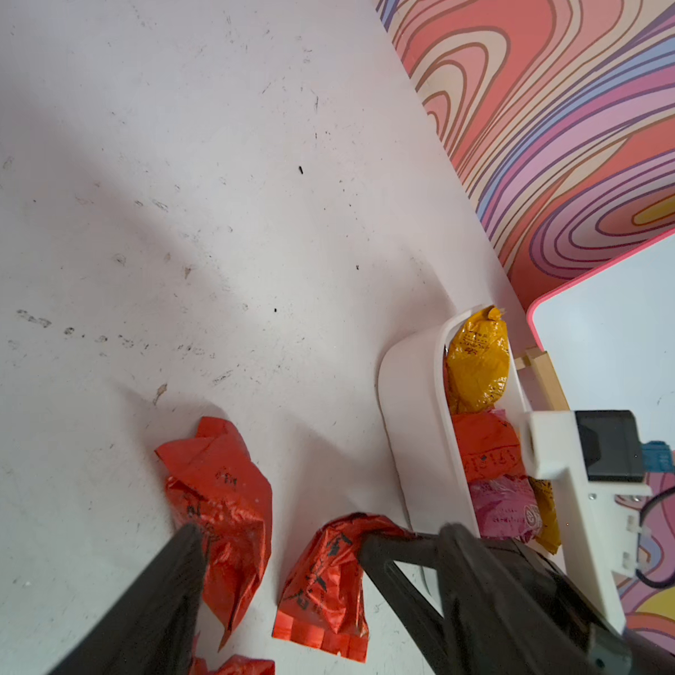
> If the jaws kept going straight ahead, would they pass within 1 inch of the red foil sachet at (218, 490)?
No
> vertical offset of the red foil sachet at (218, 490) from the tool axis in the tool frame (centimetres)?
You'd move 3.9 centimetres down.
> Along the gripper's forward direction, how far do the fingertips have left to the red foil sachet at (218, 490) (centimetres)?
5.1 centimetres along the approach axis.
